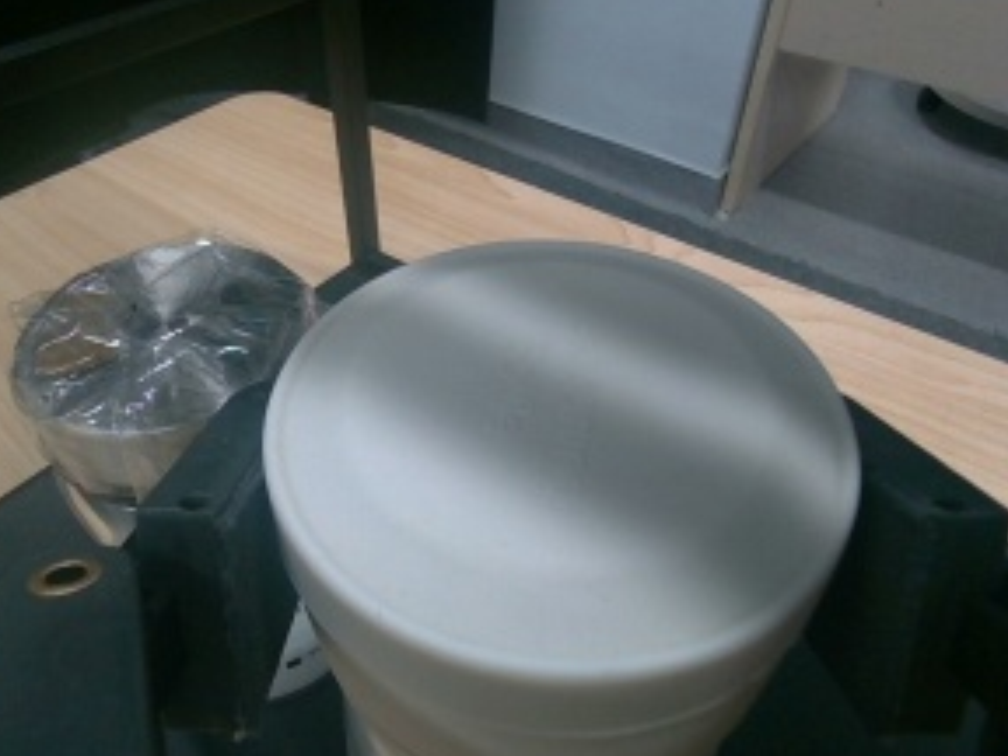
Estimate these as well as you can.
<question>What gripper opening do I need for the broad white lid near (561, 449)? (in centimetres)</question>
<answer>5.8 cm.</answer>
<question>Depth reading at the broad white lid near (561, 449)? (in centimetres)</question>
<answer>7.7 cm.</answer>
